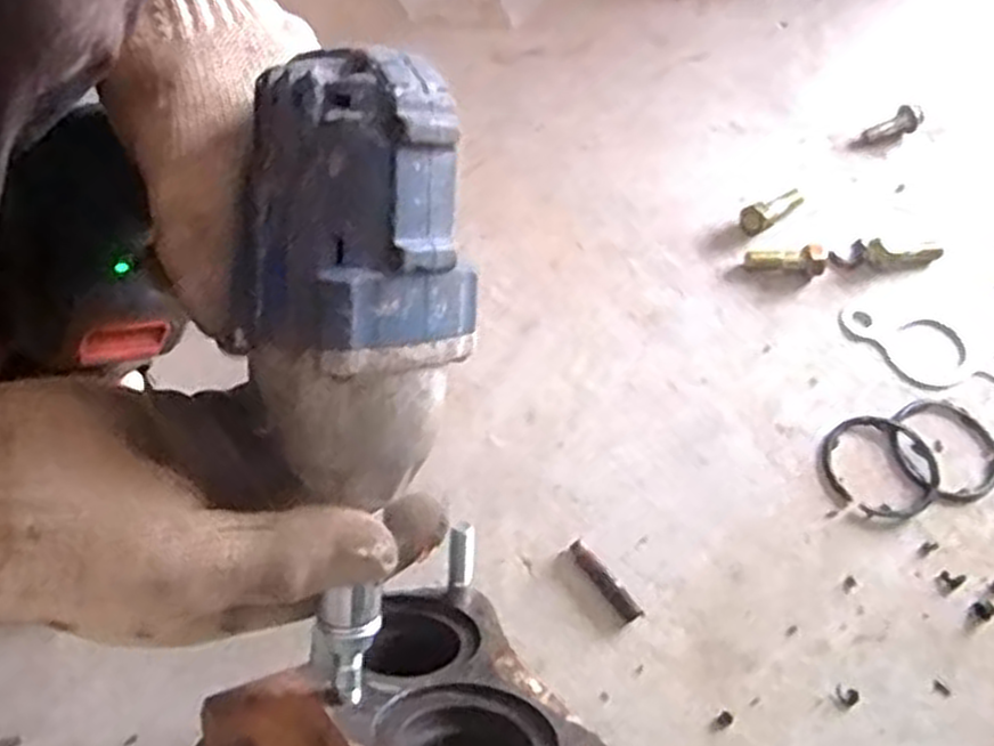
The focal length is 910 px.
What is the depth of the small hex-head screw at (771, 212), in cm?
59.0
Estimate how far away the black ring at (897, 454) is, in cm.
50.5
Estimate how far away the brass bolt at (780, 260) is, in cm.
56.7
